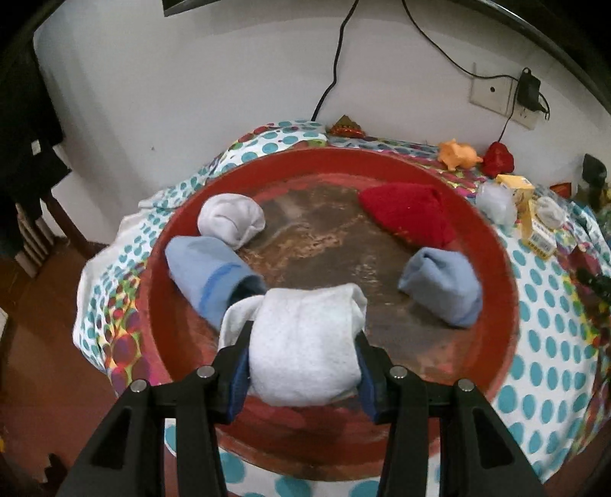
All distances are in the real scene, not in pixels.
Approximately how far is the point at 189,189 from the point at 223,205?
373 mm

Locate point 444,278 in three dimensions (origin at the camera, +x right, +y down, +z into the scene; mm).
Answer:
(93, 9, 133)

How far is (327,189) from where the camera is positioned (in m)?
0.274

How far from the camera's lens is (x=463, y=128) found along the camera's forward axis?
304 millimetres

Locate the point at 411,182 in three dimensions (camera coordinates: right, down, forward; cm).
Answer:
(13.4, -9.9, 25.0)

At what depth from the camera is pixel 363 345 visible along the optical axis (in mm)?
94

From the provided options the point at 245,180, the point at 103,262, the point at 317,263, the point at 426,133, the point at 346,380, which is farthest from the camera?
the point at 103,262

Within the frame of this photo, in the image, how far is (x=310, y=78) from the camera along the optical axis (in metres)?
0.317

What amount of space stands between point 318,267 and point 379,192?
10.2cm

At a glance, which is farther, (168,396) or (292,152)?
(292,152)

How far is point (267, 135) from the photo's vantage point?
1.106 ft

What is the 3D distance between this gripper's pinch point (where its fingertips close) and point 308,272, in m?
0.076

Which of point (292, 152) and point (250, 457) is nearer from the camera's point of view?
point (250, 457)

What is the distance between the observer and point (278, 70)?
31.3 cm

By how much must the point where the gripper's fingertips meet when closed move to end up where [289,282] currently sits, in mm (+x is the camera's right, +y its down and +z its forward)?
(-10, -19, 65)

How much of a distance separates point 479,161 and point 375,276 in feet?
1.013

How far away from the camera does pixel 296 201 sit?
0.856 ft

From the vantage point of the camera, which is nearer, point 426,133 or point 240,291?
point 240,291

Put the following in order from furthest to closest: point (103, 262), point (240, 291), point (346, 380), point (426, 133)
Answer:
point (103, 262)
point (426, 133)
point (240, 291)
point (346, 380)

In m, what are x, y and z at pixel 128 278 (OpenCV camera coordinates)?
(-0.304, 0.025, 0.332)

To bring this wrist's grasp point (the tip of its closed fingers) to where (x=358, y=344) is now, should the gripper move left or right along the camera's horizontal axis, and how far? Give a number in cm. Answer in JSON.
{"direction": "right", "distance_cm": 2.5}

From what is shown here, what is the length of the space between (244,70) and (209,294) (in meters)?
0.424

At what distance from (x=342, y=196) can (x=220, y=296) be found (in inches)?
7.34

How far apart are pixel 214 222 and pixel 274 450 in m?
0.174

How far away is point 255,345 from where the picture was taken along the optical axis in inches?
3.71

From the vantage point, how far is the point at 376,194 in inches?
8.85

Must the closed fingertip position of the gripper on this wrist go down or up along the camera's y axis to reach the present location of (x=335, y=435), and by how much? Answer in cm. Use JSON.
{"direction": "down", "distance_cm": 7.4}
